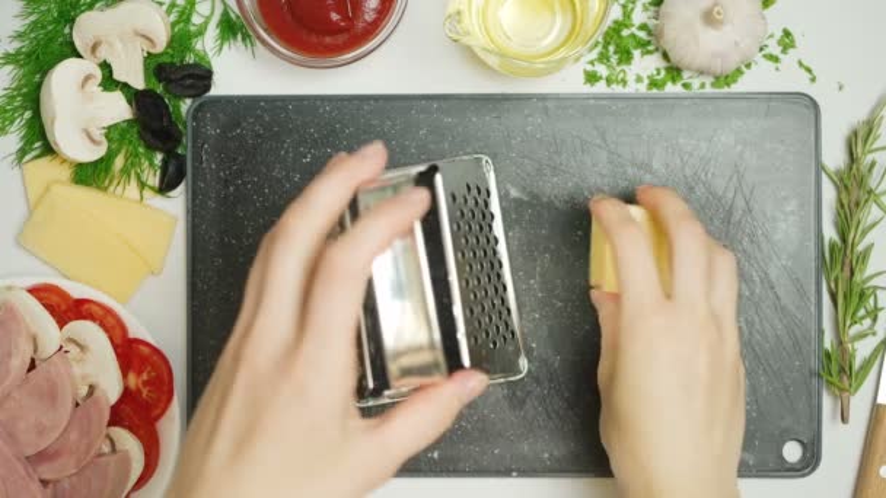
[request] Looking at the picture, what's the actual width of the sliced mushroom at (79, 109)? [cm] No need to be exact.
[reply] 6 centimetres.
[request] How far away from the viewer does the metal cheese grater at (439, 284) sit? [cm] No need to be exact.
[reply] 68 centimetres.
[request] What's the camera's distance to the tomato slice at (140, 430)? [cm] No need to be exact.
[reply] 80 centimetres.
[request] Estimate the distance between the camera and the sliced mushroom at (79, 109). [cm] No need to be exact.
[reply] 82 centimetres.
